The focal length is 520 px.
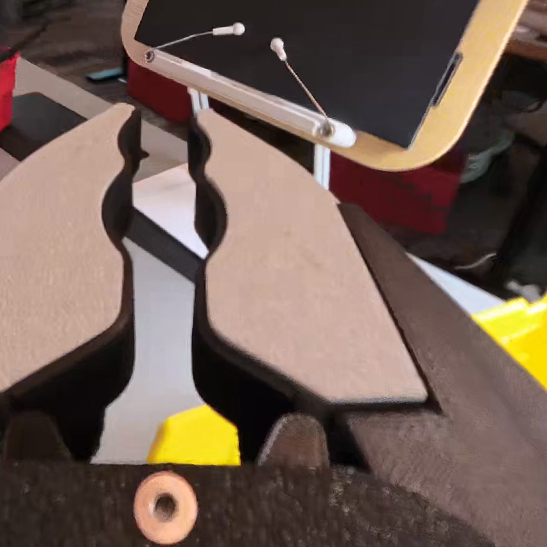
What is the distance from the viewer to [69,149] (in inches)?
3.87

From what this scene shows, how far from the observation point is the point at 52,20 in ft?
10.310

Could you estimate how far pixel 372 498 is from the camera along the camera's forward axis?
0.198ft

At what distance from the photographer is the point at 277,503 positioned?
5.8 centimetres

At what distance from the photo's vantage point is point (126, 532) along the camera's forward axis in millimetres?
53

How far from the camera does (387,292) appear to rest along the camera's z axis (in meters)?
0.086

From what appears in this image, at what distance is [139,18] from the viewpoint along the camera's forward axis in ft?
1.510

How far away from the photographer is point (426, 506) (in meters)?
0.061
